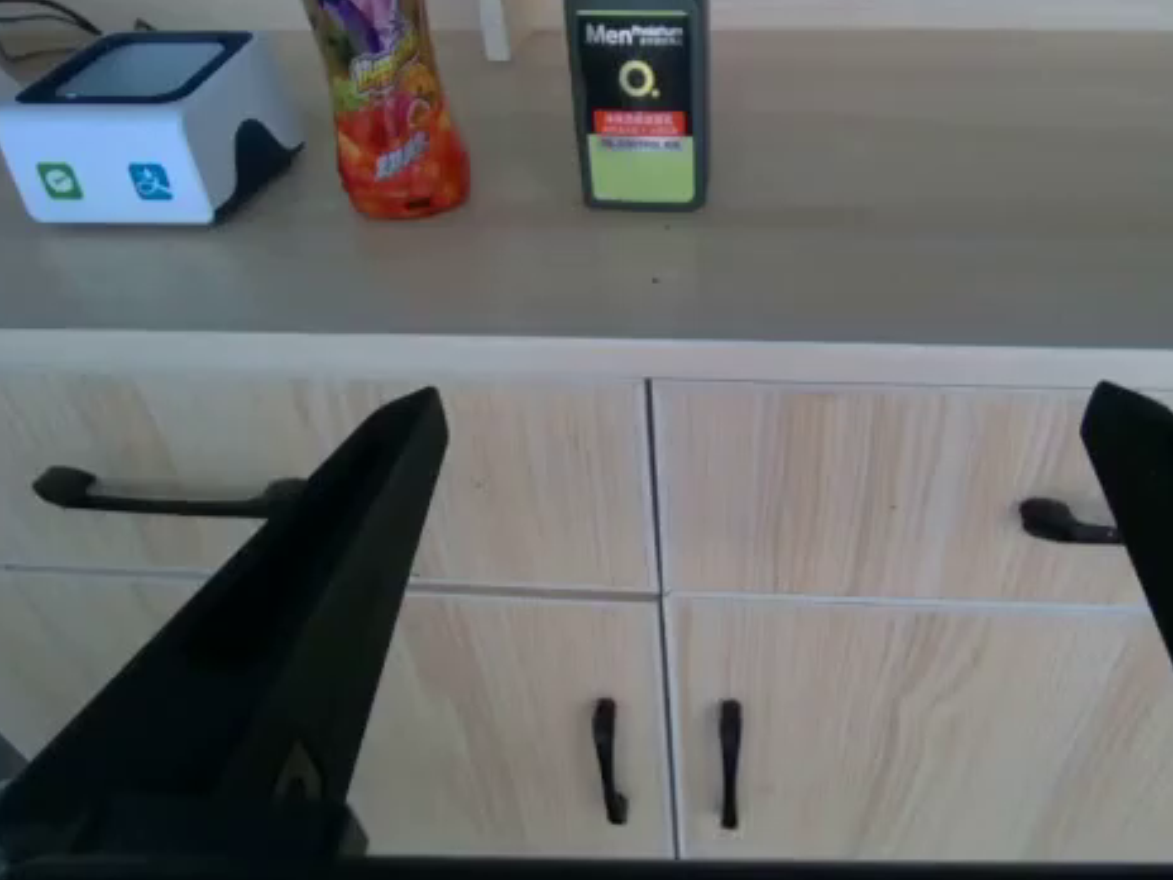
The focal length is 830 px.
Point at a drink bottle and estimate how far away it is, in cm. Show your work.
Position in the image: (385, 104)
Edges: (332, 111), (443, 85)
Apparent size = √((443 - 332)² + (111 - 85)²) = 114 px
Actual size ≈ 5.1 cm
Distance from the camera = focal length × actual size / apparent size = 830 × 5.1 / 114 = 37.1 cm
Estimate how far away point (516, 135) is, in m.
0.501
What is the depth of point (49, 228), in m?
0.403
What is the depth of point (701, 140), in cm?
38.9
